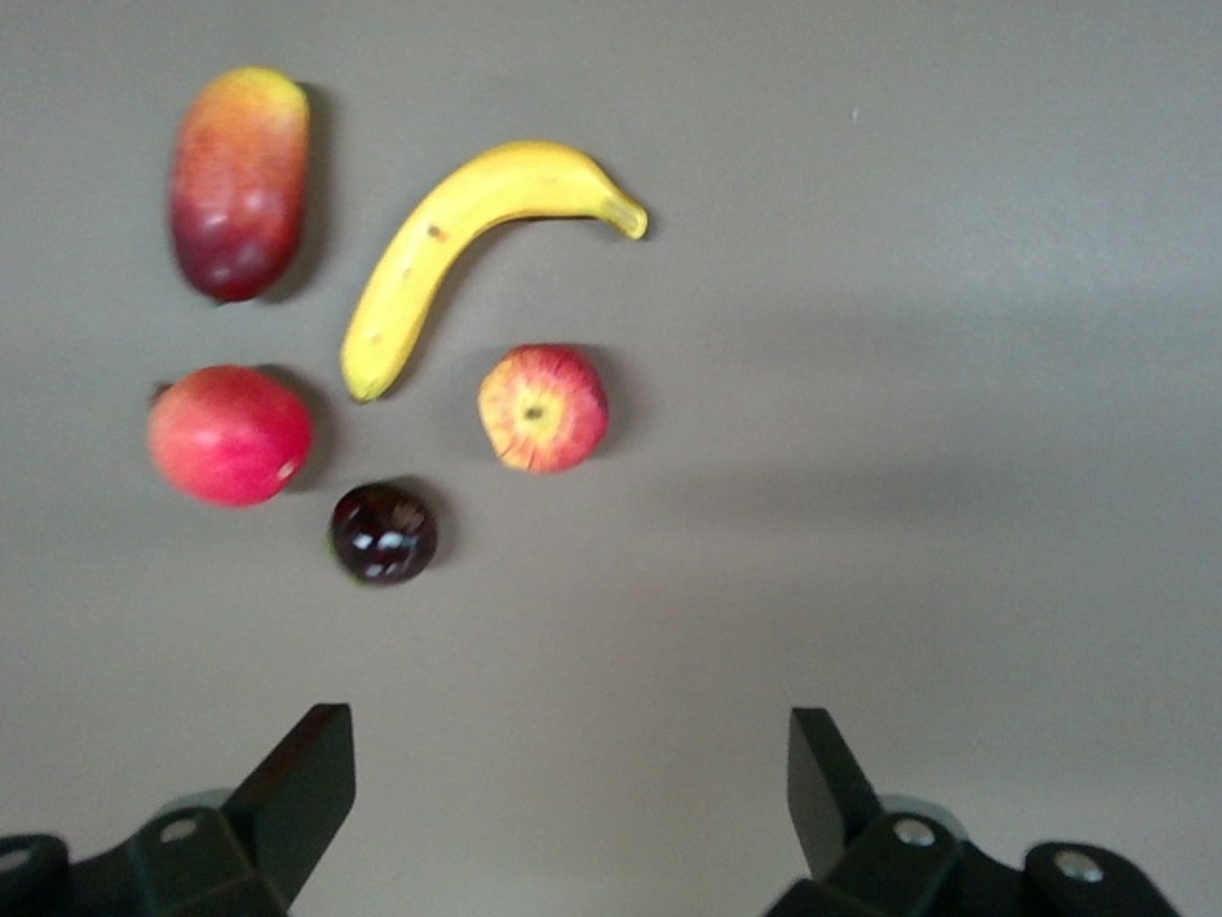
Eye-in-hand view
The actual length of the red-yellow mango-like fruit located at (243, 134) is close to 11.8 cm.
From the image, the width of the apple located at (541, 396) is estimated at 6.3 cm.
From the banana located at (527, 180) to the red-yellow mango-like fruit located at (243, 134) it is 14.2 cm.
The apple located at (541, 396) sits 37.6 cm from the camera.
